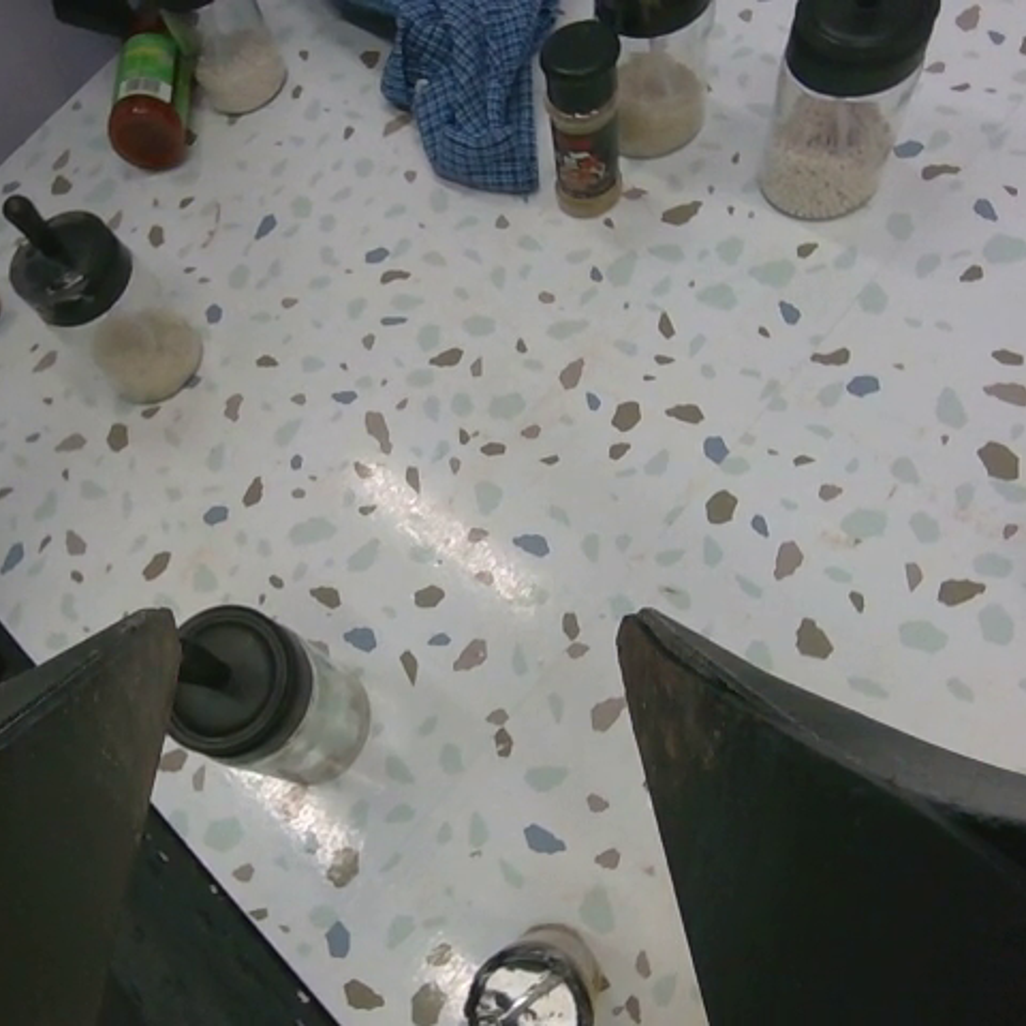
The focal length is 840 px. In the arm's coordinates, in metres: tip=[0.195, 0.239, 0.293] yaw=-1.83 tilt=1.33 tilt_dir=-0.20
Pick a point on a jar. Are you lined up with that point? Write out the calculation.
Jar: at (858, 52)
Going straight down, the gripper lands at: (549, 810)
Offset right in the picture ≈ 0.177 m
Offset up in the picture ≈ 0.310 m
Picture right, in the arm's axes = (cos(yaw), sin(yaw)) = (cos(-1.83), sin(-1.83)) = (-0.256, -0.967)
Picture up, in the arm's axes = (-sin(yaw), cos(yaw)) = (0.967, -0.256)
Move = offset right × picture right + offset up × picture up = 0.177 × (-0.256, -0.967) + 0.310 × (0.967, -0.256) = (0.254, -0.251) m
Target = tip + move = (0.195, 0.239) + (0.254, -0.251) = (0.449, -0.012) m
Length of the move = √(0.254² + (-0.251)²) = 0.357 m
Lined up (within 0.02 m)? 0.357 ≥ 0.02, so no
